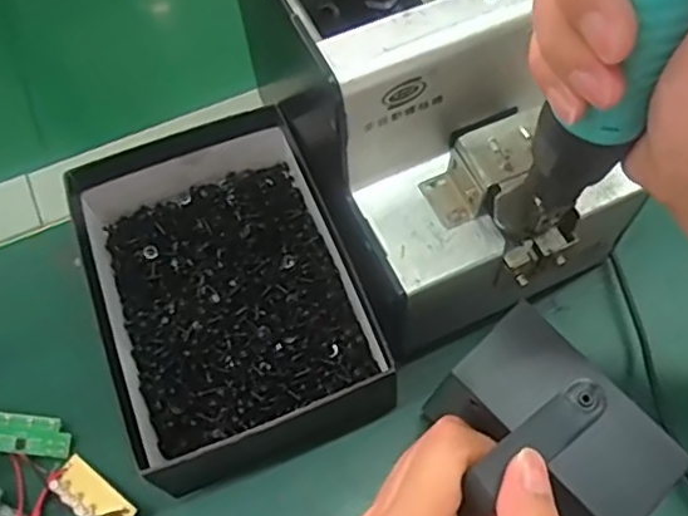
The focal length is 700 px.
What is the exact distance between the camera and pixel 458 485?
0.751 ft

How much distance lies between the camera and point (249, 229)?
0.373m

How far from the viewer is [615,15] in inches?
6.76

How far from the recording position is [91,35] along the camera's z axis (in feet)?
2.663

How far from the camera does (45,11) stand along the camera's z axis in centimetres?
76.7

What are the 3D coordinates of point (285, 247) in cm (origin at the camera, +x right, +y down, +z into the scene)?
(-3.0, -0.5, 36.6)

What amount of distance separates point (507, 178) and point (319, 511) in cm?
17.1

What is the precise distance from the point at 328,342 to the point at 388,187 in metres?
0.085

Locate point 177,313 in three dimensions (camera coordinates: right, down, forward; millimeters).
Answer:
(-83, 28, 355)

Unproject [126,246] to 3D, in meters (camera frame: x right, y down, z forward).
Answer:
(-0.114, -0.006, 0.371)

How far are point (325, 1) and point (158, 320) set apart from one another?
0.576 ft

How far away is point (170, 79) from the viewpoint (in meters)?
0.887

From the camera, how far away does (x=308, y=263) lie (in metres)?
0.358

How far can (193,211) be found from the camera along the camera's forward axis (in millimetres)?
380

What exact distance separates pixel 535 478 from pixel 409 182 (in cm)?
13.3

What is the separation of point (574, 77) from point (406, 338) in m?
0.182

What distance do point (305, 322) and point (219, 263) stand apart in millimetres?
61

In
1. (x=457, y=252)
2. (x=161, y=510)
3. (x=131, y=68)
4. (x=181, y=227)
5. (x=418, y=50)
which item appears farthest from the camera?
(x=131, y=68)

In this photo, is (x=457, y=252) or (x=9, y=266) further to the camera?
(x=9, y=266)

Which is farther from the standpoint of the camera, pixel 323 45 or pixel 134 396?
pixel 134 396

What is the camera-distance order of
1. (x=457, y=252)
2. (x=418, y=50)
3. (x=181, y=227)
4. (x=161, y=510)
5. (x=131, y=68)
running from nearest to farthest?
(x=418, y=50)
(x=457, y=252)
(x=161, y=510)
(x=181, y=227)
(x=131, y=68)

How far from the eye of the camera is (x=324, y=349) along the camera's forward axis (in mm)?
335

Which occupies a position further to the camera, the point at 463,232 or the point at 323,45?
the point at 463,232
